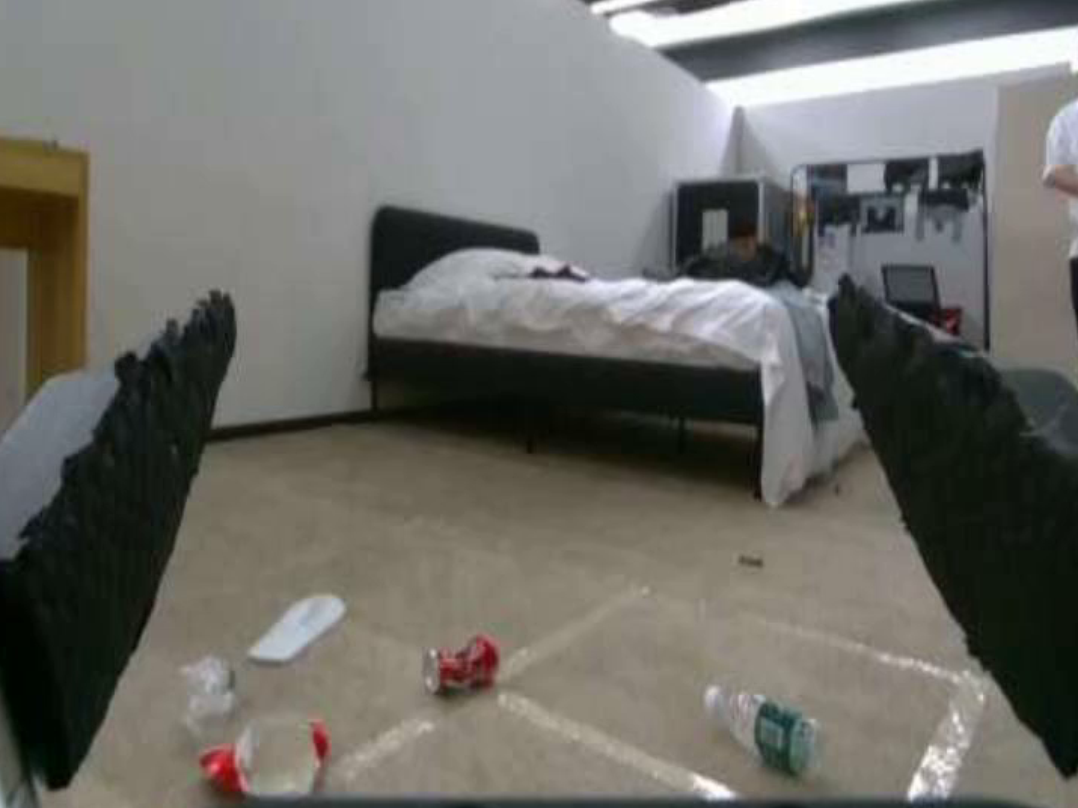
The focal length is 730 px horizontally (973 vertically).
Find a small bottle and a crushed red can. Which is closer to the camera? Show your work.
Small bottle: pixel (771, 730), depth ≈ 99.5 cm
Crushed red can: pixel (448, 670), depth ≈ 116.2 cm
Depths: 99.5 < 116.2
Closer: small bottle
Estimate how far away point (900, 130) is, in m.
6.208
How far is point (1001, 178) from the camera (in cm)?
517.5
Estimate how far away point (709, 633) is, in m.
1.413
